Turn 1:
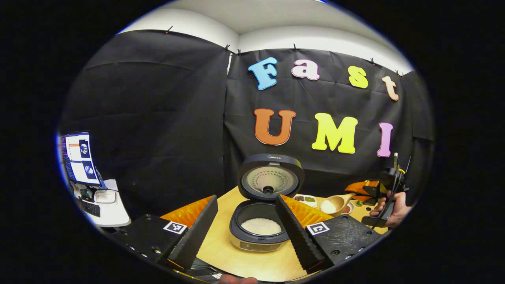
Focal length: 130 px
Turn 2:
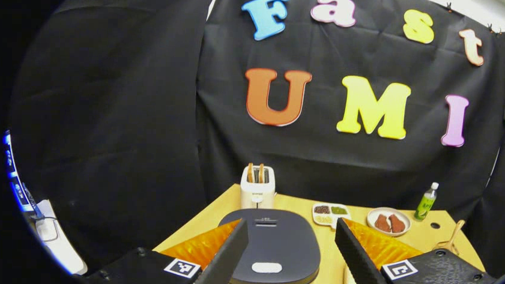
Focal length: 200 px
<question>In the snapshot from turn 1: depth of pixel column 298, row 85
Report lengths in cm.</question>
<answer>In camera coordinates, pixel column 298, row 85 has a depth of 80.4 cm.</answer>
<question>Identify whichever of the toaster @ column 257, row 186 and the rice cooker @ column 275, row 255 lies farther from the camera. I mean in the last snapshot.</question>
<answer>In terms of distance to the camera, between the toaster @ column 257, row 186 and the rice cooker @ column 275, row 255 the larger belongs to the toaster.</answer>
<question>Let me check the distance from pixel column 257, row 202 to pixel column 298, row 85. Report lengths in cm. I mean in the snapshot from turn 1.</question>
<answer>The Euclidean distance from pixel column 257, row 202 to pixel column 298, row 85 measures 90.2 cm.</answer>
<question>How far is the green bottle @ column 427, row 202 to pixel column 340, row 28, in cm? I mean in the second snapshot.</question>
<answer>Between the green bottle @ column 427, row 202 and pixel column 340, row 28, the distance is 94.7 cm.</answer>
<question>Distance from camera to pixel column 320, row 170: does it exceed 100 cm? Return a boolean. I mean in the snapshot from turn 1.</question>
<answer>False</answer>
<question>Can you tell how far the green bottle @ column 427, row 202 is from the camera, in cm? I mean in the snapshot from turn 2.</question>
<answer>The estimated depth of the green bottle @ column 427, row 202 from the camera is 45.1 cm.</answer>
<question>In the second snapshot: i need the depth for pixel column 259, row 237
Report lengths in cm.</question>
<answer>Relative to the camera, pixel column 259, row 237 sits at a depth of 33.5 cm.</answer>
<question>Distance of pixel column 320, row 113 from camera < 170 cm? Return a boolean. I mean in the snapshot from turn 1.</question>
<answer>True</answer>
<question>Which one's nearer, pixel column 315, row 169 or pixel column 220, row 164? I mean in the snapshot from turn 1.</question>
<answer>Comparing pixel column 315, row 169 with pixel column 220, row 164, the nearer to the camera is pixel column 315, row 169.</answer>
